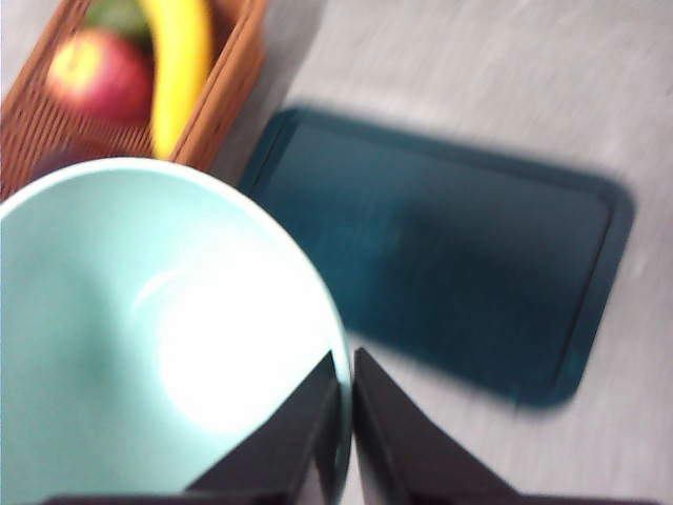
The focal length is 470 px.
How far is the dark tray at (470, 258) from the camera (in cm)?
32.7
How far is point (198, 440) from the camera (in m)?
0.167
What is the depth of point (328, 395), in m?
0.096
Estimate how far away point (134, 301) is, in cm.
17.1
